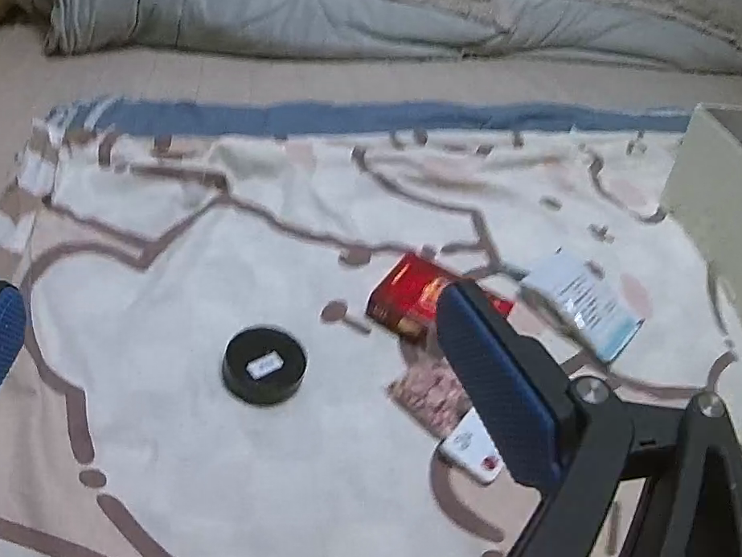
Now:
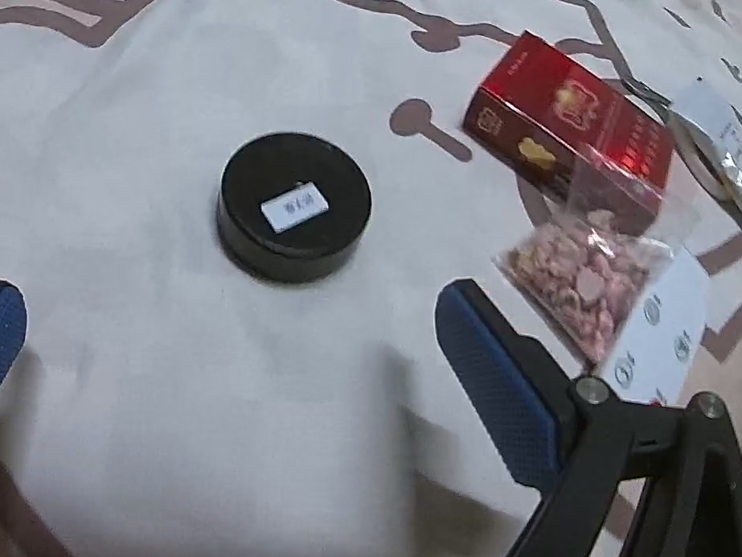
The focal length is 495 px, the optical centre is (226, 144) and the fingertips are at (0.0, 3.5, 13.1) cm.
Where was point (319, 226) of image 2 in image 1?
[279, 374]
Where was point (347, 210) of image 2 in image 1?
[295, 365]
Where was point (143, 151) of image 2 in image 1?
[178, 337]
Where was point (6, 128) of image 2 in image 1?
[94, 320]
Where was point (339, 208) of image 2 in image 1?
[290, 364]
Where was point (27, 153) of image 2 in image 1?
[109, 335]
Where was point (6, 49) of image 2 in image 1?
[85, 270]
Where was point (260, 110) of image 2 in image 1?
[245, 312]
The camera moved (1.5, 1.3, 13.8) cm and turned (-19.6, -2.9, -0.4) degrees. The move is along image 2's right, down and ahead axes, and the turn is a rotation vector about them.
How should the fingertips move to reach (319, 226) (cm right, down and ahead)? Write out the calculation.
In image 1: (279, 374)
Lens distortion: too large to triangulate
Depth by eye ≈ 14.2 cm
Right of the camera = (x − centre x) × depth ÷ focal length = (319 − 226) × 14.2 ÷ 495 = 2.7 cm
Down from the camera = (y − centre y) × depth ÷ focal length = (226 − 144) × 14.2 ÷ 495 = 2.4 cm
Offset = (right, down, depth) − fingertips = (2.7, 2.4, 14.2) − (0.0, 3.5, 13.1) = (2.7, -1.1, 1.1) cm
Between the fingers? maybe
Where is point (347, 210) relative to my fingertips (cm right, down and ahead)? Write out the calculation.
In image 1: (295, 365)
Lens distortion: too large to triangulate
Depth by eye ≈ 14.5 cm
Right of the camera ≈ 3.7 cm
Down from the camera ≈ 2.0 cm
Offset = (right, down, depth) − fingertips = (3.7, 2.0, 14.5) − (0.0, 3.5, 13.1) = (3.7, -1.5, 1.4) cm
Between the fingers? no
